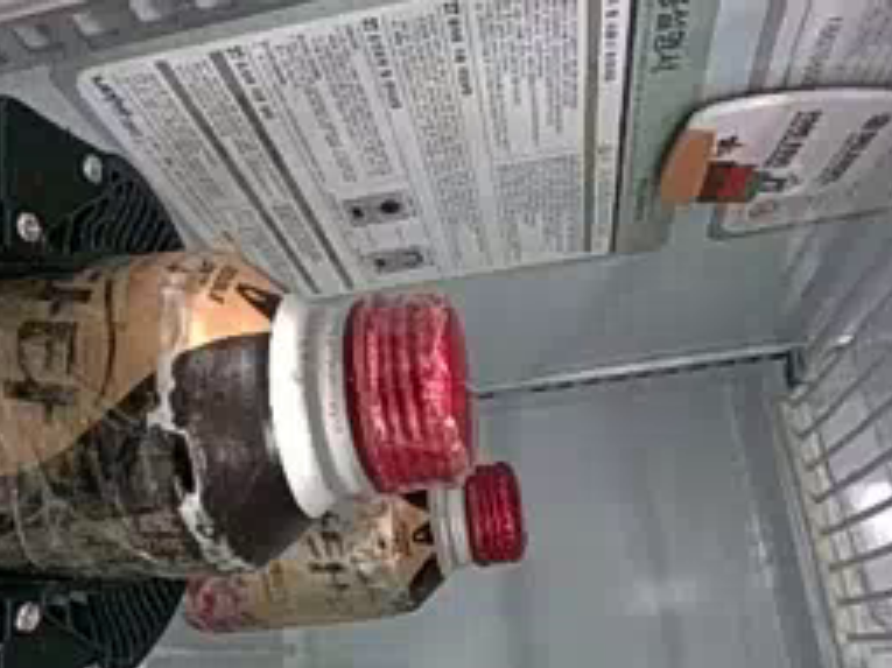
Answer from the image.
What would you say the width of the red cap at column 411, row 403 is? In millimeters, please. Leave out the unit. 19
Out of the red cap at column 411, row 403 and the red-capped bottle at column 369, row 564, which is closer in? red cap
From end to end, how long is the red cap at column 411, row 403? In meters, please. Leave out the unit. 0.031
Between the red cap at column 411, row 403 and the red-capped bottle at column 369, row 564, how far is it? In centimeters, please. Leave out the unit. 15.2
